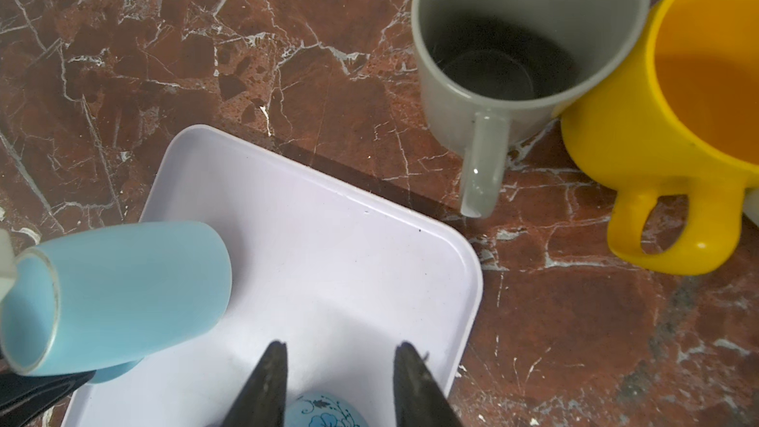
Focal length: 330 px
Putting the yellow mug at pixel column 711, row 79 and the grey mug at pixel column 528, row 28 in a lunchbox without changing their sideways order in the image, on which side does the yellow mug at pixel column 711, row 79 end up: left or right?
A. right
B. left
A

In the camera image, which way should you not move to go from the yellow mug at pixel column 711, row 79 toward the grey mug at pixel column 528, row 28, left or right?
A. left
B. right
B

